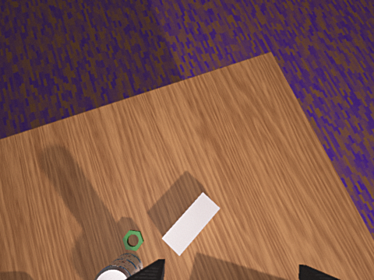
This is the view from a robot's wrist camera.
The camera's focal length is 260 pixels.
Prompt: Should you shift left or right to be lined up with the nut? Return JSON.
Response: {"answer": "left"}

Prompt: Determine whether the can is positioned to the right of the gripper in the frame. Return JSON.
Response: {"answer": false}

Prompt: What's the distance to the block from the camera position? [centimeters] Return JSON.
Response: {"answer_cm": 45.3}

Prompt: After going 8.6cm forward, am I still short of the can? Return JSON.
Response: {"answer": true}

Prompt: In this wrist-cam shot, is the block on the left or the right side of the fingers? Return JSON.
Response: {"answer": "left"}

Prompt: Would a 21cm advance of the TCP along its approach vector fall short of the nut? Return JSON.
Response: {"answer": true}

